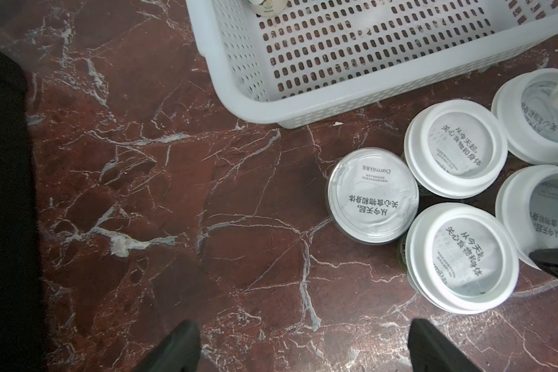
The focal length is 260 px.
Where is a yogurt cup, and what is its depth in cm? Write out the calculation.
Location: (371, 183)
Endpoints: (340, 229), (405, 164)
Size in the image = sqrt((405 - 340)^2 + (229 - 164)^2) = 92 px
Actual size ≈ 7.2 cm
Depth = focal length * actual size / size in the image = 260 * 7.2 / 92 = 20.3 cm
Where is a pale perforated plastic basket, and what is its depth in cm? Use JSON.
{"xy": [409, 29], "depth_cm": 29.6}
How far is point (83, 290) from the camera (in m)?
0.249
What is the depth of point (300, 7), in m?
0.304
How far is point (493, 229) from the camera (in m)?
0.178
